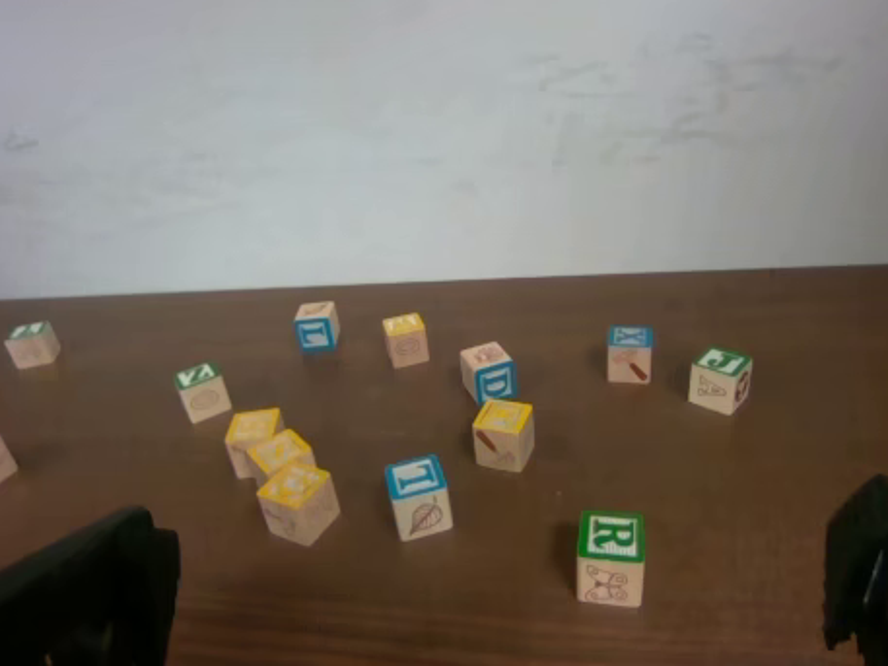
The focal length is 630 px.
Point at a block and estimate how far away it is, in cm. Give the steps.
Pixel: (611, 531)
Edge pixels: (611, 513), (611, 604)
Size in pixels = 604 - 513 = 91 px
Real size ≈ 4.2 cm
Depth = focal length · real size / size in pixels = 630 · 4.2 / 91 = 29.1 cm
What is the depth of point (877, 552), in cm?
8.5
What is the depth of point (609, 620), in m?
0.292
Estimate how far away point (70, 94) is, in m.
0.606
